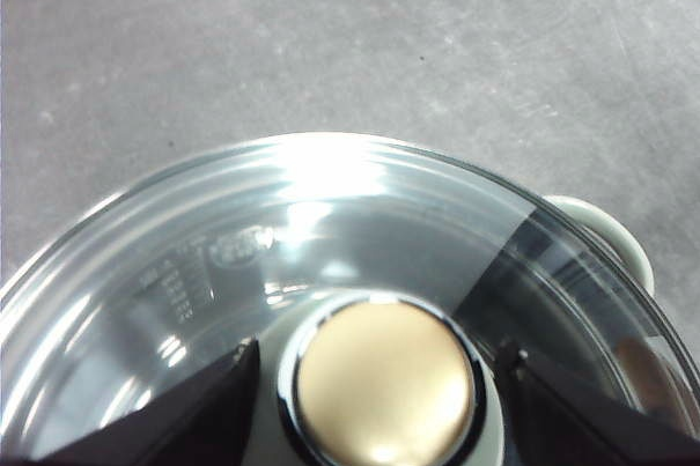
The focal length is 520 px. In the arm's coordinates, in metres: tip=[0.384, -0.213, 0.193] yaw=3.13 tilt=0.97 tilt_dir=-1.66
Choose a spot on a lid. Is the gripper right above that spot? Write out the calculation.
Lid: at (193, 260)
Going straight down, the gripper lands at: (378, 356)
Offset right in the image ≈ -0.066 m
Offset up in the image ≈ 0.060 m
Image right, in the arm's axes = (cos(yaw), sin(yaw)) = (cos(3.13), sin(3.13)) = (-1.000, 0.012)
Image up, in the arm's axes = (-sin(yaw), cos(yaw)) = (-0.012, -1.000)
Move = offset right * image right + offset up * image up = -0.066 * (-1.000, 0.012) + 0.060 * (-0.012, -1.000) = (0.065, -0.061) m
Target = tip + move = (0.384, -0.213) + (0.065, -0.061) = (0.449, -0.274) m
Length of the move = sqrt(0.065^2 + (-0.061)^2) = 0.089 m
Lined up (within 0.02 m)? 0.089 >= 0.02, so no
